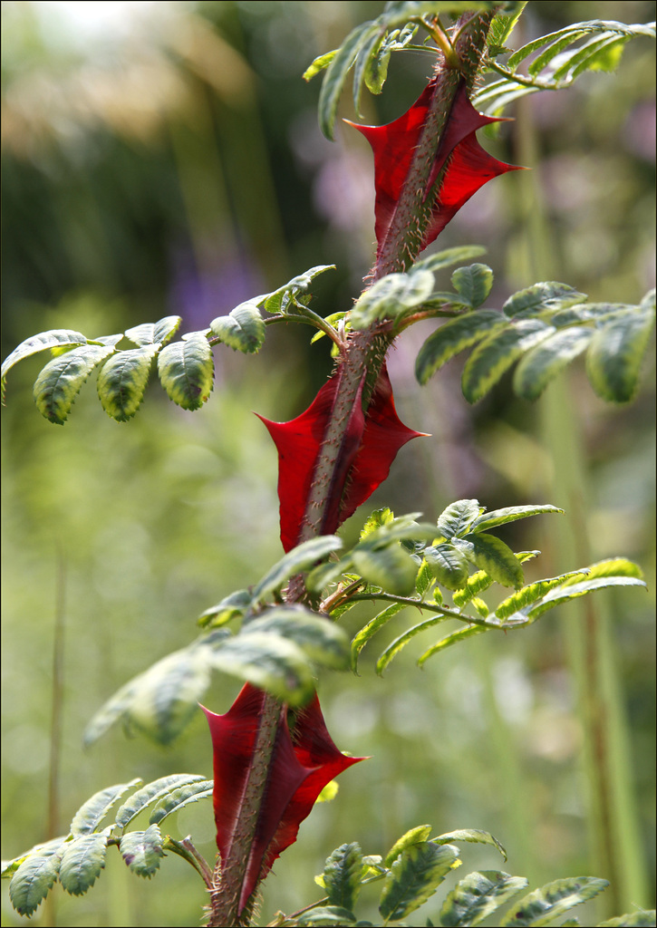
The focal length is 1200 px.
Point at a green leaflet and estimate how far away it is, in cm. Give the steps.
Location: (158, 696)
Edge pixels: (85, 744), (227, 633)
Span in pixels = √((227 − 85)² + (744 − 633)²) = 180 px
True span ≈ 1.3 cm
Distance from the camera = focal length × true span / span in pixels = 1200 × 1.3 / 180 = 8.7 cm
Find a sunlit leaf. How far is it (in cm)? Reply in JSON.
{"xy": [66, 381], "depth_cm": 11.2}
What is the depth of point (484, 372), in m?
0.099
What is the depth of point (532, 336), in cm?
10.1
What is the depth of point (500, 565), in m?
0.120
